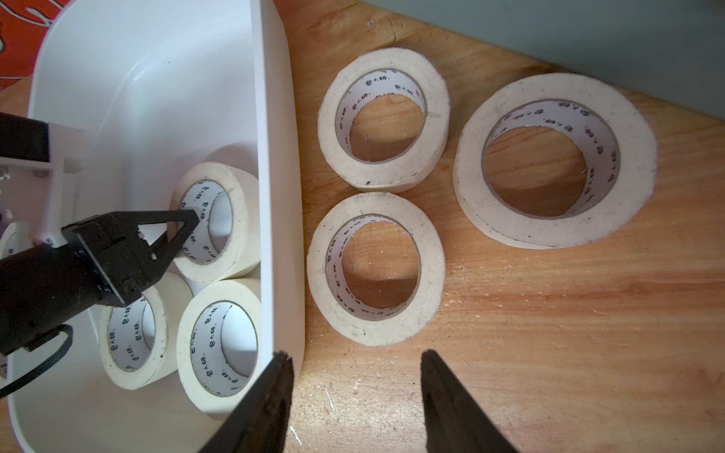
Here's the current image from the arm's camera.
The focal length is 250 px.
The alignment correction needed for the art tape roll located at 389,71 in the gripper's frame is 0.028 m to the right and 0.098 m up.
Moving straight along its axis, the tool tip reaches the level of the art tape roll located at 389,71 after 0.194 m.
